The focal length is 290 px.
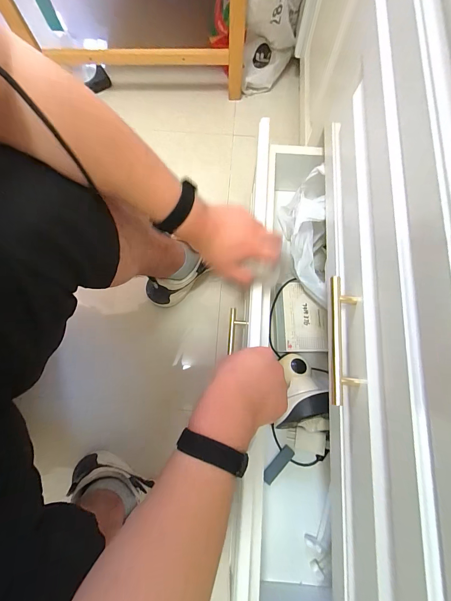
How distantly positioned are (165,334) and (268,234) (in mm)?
734

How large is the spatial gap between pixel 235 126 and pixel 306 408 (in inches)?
33.04

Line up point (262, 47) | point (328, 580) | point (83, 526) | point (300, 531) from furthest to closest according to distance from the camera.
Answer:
point (262, 47)
point (300, 531)
point (328, 580)
point (83, 526)

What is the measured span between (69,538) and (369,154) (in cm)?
62.1

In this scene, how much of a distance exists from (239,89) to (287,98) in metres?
0.153

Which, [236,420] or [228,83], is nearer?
[236,420]

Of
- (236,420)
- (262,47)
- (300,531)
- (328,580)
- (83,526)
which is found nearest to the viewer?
(236,420)

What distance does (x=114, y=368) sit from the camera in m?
0.949

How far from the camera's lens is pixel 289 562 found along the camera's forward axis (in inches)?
20.19

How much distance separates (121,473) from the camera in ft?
1.920

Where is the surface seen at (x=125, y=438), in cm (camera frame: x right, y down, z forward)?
(-28.0, 38.4, 80.0)

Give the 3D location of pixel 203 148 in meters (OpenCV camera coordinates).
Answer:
(-0.071, -0.478, 0.903)

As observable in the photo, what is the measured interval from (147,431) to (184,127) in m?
0.918

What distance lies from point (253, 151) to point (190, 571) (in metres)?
0.954

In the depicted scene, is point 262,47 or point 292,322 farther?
point 262,47

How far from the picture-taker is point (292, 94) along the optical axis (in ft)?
2.965

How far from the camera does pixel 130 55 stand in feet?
2.550

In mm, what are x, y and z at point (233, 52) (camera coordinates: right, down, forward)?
(23, -698, 808)

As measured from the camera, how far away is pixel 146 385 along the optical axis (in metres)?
0.944

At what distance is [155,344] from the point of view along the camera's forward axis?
3.383 feet

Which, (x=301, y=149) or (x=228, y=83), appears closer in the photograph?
(x=301, y=149)

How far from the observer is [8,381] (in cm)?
44.6

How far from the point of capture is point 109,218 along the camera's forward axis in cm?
37.5
